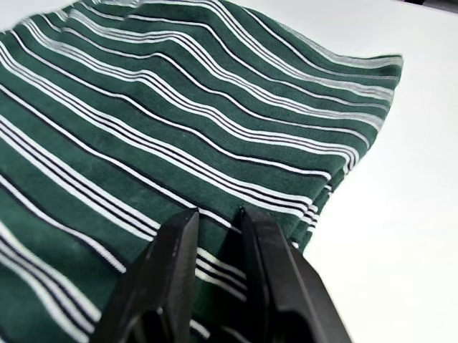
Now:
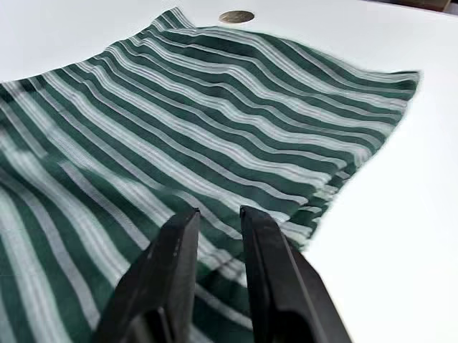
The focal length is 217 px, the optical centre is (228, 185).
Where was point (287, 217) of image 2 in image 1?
hidden
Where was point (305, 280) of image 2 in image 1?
on the gripper
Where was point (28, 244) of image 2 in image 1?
out of view
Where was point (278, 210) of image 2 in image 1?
hidden
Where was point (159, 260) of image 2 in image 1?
on the gripper
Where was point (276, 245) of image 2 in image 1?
on the gripper
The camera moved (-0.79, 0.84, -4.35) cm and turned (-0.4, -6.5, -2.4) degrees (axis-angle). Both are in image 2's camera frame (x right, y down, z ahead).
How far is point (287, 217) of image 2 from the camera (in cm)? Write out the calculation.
Same point in image 1: hidden, so can't triangulate
Depth by eye ≈ 14.0 cm
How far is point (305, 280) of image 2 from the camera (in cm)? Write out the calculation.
Same point in image 1: it moves with the camera, so can't triangulate
Depth by eye ≈ 6.0 cm
